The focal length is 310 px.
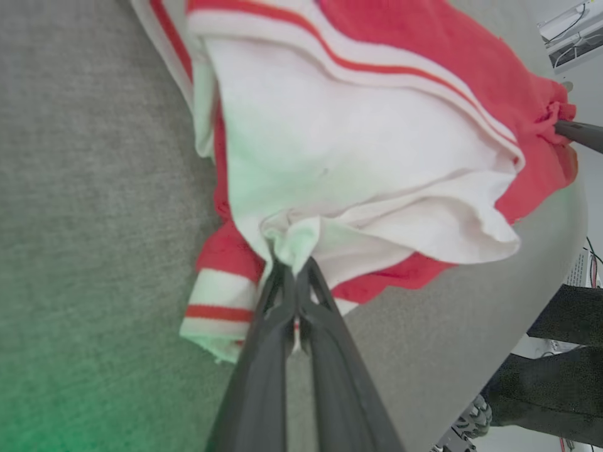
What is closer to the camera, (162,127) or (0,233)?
(0,233)

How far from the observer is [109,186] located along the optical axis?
0.301 feet

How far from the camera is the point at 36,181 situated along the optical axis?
0.270ft

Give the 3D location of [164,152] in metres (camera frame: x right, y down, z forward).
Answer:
(-0.045, -0.024, 0.102)

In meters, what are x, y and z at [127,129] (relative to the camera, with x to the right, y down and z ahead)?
(-0.055, -0.031, 0.097)

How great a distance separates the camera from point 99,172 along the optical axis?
0.298 feet

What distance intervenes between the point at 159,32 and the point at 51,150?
0.056 m

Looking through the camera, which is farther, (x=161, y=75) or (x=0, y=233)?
(x=161, y=75)

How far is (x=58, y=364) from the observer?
0.261 feet

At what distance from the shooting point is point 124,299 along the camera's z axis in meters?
0.090

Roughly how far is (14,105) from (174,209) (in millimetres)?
52

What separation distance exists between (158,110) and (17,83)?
38mm

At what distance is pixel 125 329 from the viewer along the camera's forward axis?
89 mm

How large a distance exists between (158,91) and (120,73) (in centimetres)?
1.2

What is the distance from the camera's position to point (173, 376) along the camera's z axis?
95mm

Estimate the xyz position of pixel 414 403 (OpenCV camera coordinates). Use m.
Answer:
(0.060, 0.094, 0.166)

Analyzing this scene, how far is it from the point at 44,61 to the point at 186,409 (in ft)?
0.373

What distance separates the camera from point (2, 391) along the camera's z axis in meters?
0.073

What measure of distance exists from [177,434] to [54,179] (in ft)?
0.272

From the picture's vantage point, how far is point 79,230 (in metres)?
0.086
